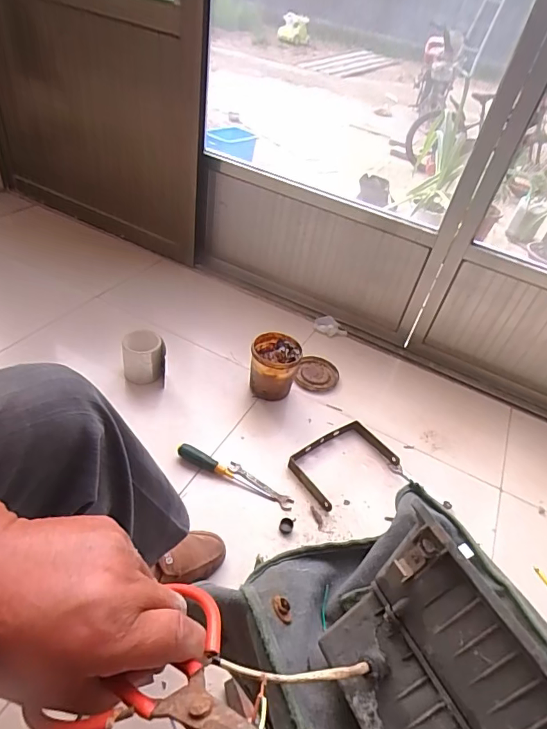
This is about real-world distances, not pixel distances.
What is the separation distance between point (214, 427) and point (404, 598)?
2.231ft

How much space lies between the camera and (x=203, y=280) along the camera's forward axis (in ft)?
5.19

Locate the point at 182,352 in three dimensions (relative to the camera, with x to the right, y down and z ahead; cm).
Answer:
(-25.6, -3.3, 127.4)

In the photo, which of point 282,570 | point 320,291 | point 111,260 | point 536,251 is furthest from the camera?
point 536,251

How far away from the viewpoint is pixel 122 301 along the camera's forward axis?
4.561ft

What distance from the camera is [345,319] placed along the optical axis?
4.702 ft

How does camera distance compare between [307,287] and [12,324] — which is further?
[12,324]

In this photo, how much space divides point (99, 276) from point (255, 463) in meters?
0.95

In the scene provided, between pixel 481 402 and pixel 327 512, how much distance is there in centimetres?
56.4

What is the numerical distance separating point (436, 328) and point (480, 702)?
3.386 ft

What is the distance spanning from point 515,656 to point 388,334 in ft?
3.51

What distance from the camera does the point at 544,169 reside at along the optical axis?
2149 mm

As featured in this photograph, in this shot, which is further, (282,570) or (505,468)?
(505,468)

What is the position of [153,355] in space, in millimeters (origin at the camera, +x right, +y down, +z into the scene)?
(-289, -22, 1094)

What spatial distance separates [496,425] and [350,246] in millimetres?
609

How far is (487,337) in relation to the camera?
3.977ft

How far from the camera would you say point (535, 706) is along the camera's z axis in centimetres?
32.5

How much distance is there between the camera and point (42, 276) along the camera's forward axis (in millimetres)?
1557

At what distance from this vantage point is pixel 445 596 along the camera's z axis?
379mm

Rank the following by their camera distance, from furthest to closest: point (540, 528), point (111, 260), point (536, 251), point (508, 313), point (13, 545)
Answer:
point (536, 251)
point (111, 260)
point (508, 313)
point (540, 528)
point (13, 545)

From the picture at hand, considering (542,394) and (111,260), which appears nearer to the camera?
(542,394)

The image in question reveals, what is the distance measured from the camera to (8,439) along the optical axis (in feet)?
1.25

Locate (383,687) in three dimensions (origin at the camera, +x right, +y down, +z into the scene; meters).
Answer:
(0.095, 0.280, 0.392)
